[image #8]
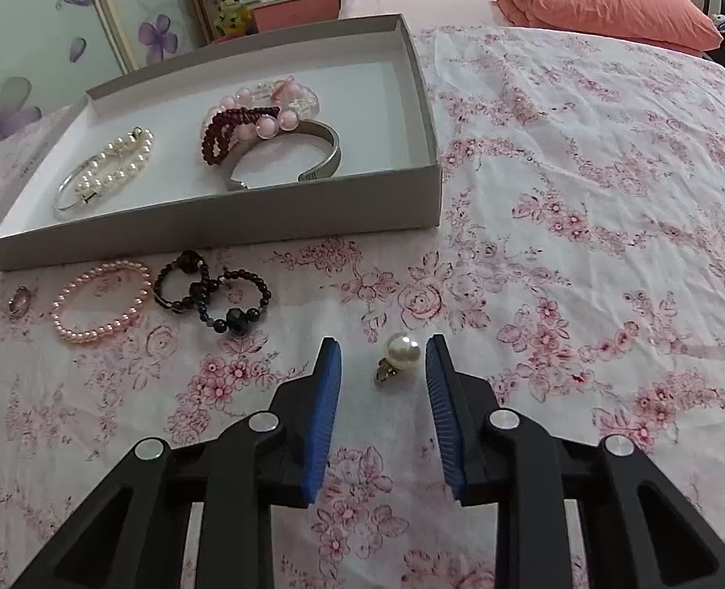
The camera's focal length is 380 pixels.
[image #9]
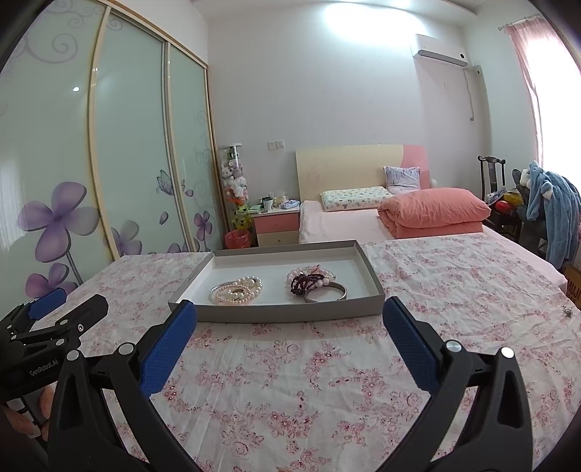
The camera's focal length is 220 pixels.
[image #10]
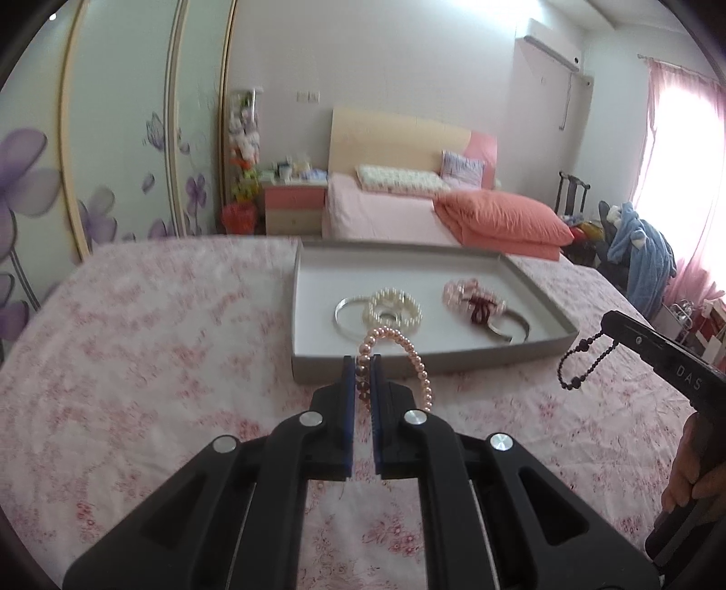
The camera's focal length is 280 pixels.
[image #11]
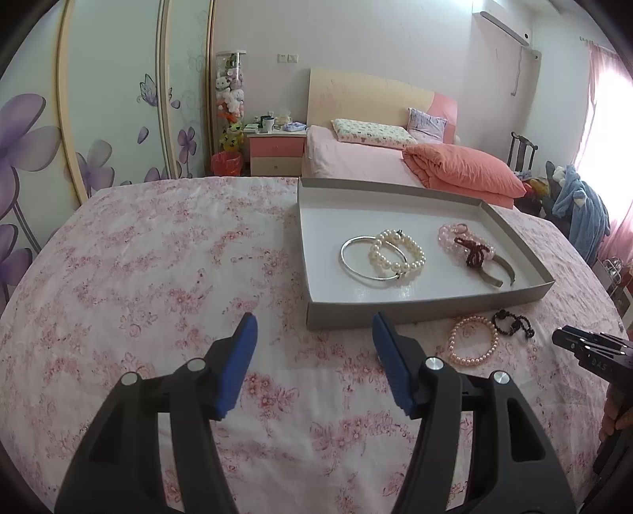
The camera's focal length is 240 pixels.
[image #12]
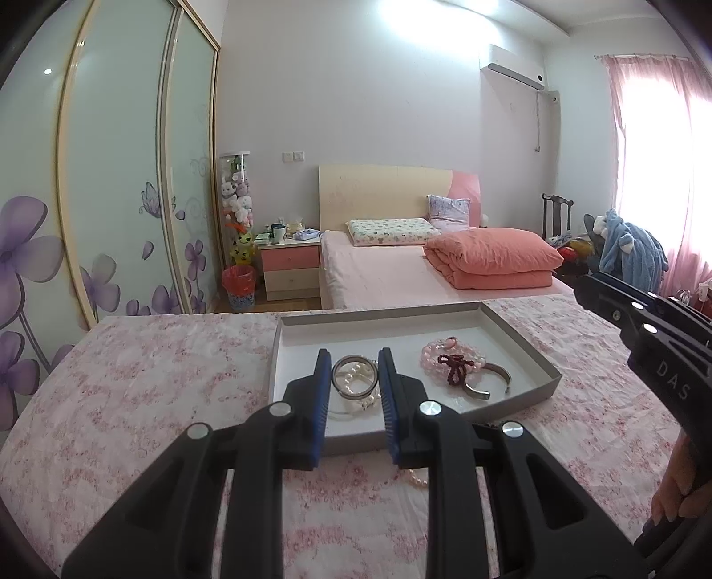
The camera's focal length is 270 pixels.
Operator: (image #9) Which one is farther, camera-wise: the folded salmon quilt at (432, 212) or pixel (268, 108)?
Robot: pixel (268, 108)
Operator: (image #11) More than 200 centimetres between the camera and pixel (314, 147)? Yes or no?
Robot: No.
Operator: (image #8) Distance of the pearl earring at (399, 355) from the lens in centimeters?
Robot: 13
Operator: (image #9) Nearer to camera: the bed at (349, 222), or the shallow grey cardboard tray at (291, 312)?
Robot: shallow grey cardboard tray
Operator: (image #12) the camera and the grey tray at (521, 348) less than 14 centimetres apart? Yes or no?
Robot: No.
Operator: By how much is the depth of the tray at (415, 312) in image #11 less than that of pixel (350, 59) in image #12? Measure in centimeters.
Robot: 154
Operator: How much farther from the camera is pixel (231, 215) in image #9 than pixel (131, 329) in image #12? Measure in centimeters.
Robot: 198
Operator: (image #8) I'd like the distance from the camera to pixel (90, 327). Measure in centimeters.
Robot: 16
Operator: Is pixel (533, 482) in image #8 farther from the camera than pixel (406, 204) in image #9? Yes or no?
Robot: No.
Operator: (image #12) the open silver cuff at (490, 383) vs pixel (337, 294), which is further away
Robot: pixel (337, 294)
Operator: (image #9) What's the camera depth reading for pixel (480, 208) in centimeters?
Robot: 101
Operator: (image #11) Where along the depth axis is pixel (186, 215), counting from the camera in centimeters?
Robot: 29
